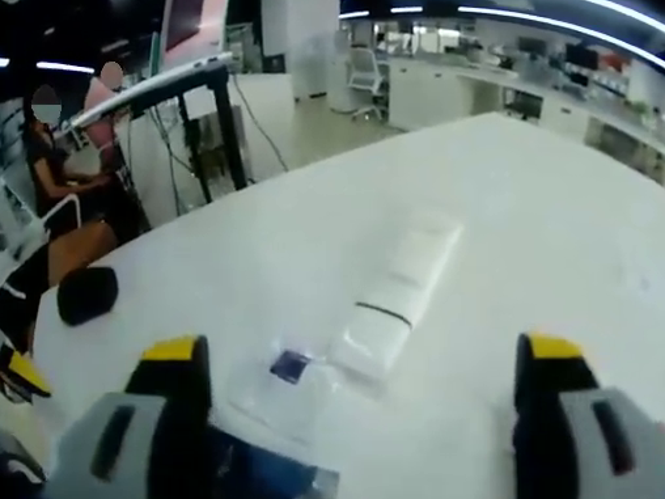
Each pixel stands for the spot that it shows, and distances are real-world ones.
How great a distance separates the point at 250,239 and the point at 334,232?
88 mm

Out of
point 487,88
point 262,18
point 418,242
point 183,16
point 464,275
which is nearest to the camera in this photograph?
point 464,275

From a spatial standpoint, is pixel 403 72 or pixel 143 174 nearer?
pixel 143 174

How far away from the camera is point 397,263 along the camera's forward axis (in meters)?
0.222

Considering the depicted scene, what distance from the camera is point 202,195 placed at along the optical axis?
1.571 metres

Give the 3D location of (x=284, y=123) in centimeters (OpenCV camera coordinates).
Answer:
(-34.0, -84.2, 171.4)

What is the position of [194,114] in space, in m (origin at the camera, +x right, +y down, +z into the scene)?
(-0.883, -0.801, 1.407)

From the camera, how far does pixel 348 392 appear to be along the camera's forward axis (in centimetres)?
15.6

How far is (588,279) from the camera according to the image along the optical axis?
18.6cm

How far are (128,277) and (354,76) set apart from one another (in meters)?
3.331

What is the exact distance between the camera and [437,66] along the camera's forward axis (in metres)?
2.155

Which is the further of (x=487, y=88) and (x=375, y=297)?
(x=487, y=88)

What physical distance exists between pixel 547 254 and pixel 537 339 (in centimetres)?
20.3

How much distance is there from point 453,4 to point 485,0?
0.572 metres

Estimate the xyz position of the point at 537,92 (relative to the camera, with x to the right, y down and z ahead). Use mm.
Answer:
(1593, -1203, 1444)

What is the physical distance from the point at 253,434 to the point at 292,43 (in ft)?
14.948

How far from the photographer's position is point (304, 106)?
12.255 ft

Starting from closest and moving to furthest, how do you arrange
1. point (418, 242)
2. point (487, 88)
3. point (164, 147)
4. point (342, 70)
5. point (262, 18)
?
point (418, 242) < point (164, 147) < point (487, 88) < point (342, 70) < point (262, 18)

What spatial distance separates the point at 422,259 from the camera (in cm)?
22.2

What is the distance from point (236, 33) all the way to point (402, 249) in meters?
5.364

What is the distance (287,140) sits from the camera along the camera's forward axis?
71.05 inches

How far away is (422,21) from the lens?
333.5 cm

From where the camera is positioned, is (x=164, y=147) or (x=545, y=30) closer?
(x=164, y=147)
